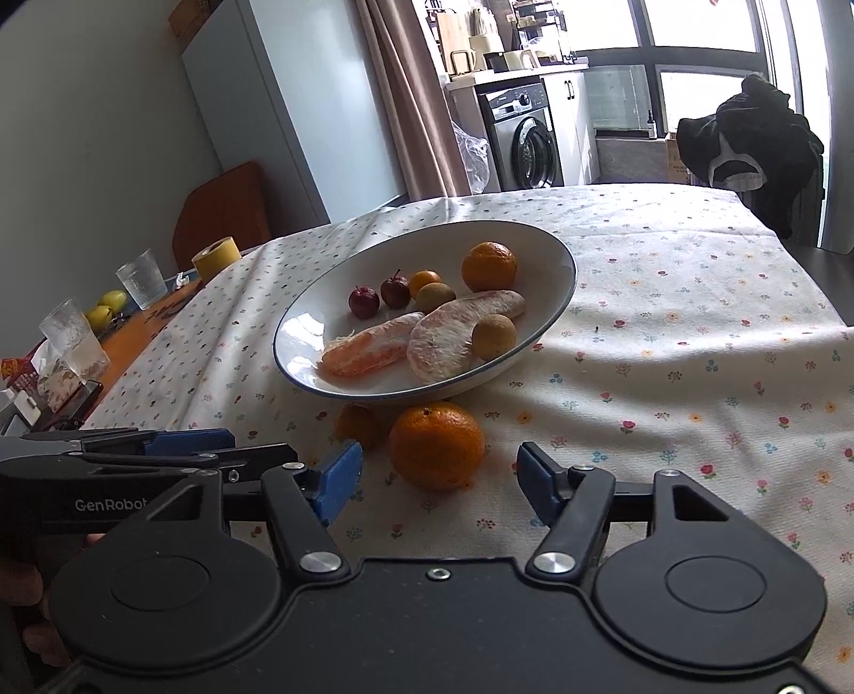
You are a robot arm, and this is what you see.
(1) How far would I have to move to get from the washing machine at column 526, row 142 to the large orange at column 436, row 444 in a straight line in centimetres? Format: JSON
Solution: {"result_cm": 184.7}
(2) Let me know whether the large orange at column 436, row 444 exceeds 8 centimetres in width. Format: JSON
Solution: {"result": false}
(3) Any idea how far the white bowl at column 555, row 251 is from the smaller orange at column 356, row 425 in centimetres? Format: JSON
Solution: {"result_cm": 16.8}
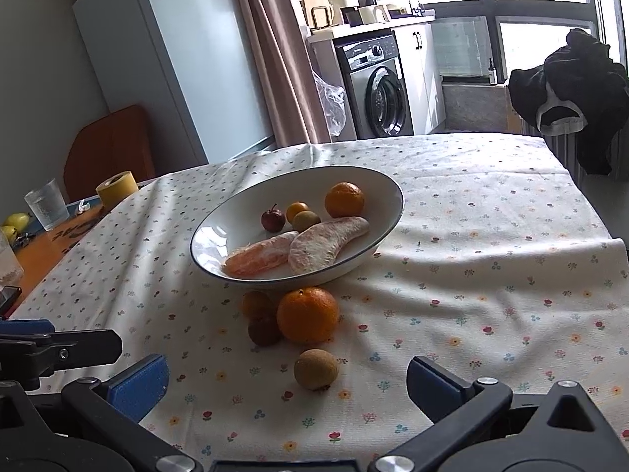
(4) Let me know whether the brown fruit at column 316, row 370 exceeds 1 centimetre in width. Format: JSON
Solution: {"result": true}
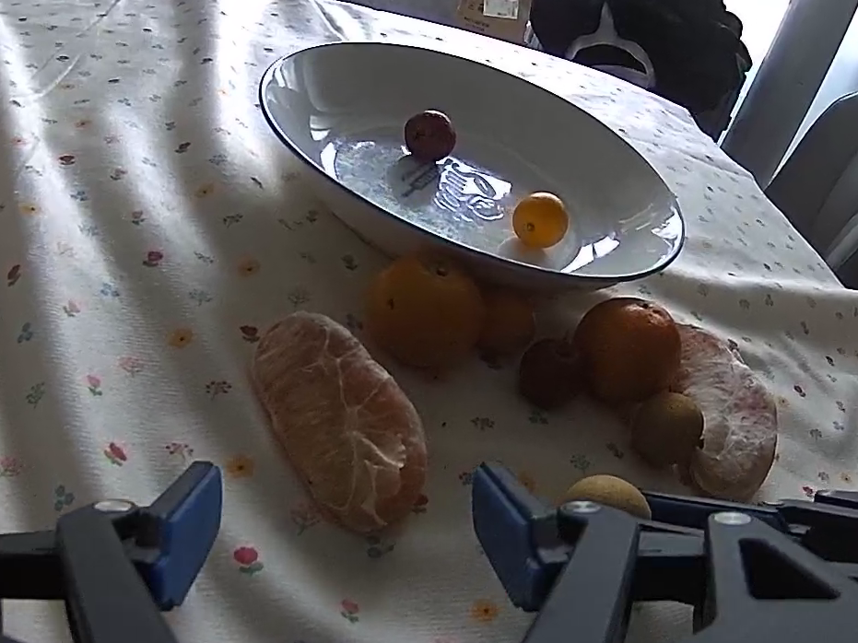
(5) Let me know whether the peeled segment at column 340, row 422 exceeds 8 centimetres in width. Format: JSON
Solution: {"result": false}
